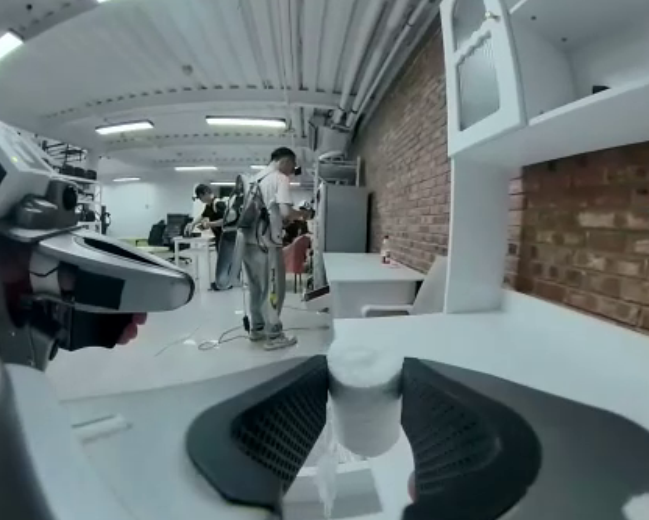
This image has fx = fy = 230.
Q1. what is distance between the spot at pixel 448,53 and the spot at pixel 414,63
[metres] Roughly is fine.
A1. 1.31 metres

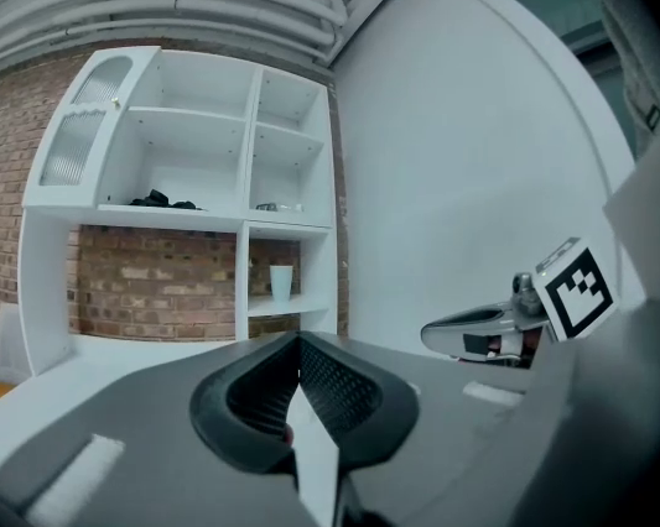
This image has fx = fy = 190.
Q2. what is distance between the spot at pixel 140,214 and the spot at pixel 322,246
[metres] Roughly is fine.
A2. 0.56 metres

